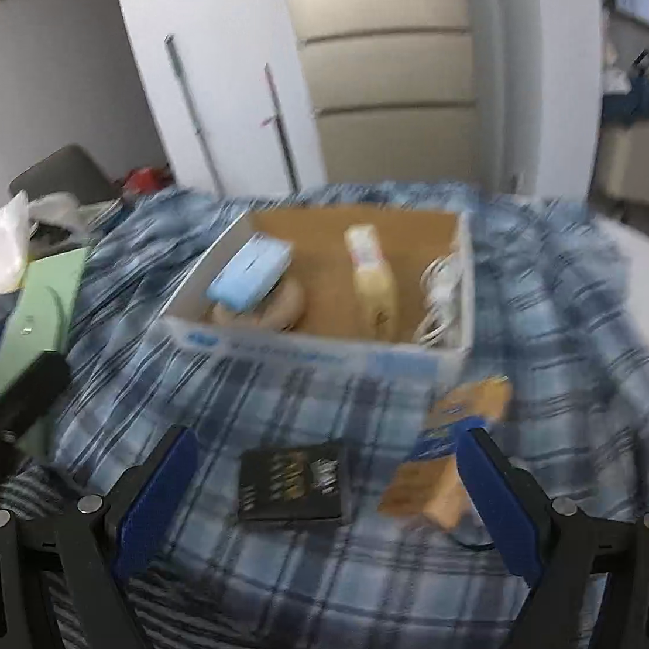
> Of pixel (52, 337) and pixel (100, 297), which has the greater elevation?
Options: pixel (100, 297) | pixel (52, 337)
pixel (52, 337)
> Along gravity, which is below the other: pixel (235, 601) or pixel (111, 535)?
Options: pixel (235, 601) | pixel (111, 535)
pixel (235, 601)
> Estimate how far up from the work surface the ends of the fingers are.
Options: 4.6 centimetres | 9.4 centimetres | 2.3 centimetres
9.4 centimetres
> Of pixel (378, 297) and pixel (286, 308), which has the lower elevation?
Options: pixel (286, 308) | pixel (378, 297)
pixel (286, 308)
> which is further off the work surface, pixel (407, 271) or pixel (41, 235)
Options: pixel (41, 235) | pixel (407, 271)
pixel (41, 235)
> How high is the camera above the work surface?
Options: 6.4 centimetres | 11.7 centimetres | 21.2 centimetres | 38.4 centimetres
21.2 centimetres
